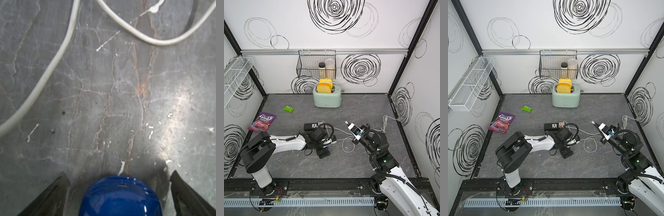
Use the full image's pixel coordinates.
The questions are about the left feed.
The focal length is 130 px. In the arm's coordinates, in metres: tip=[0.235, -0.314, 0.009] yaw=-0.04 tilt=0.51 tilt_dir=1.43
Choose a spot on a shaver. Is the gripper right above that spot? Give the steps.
Shaver: at (120, 199)
Where the gripper would land: (117, 181)
Gap right in the image ≈ 0.000 m
Gap up in the image ≈ -0.001 m
Image right, in the arm's axes = (cos(yaw), sin(yaw)) = (cos(-0.04), sin(-0.04)) = (0.999, -0.040)
Image up, in the arm's axes = (-sin(yaw), cos(yaw)) = (0.040, 0.999)
Move = gap right * image right + gap up * image up = 0.000 * (0.999, -0.040) + (-0.001) * (0.040, 0.999) = (0.000, -0.001) m
Target = tip + move = (0.235, -0.314) + (0.000, -0.001) = (0.235, -0.315) m
Distance to move = sqrt(0.000^2 + (-0.001)^2) = 0.001 m
Lined up (within 0.02 m)? 0.001 < 0.02, so yes
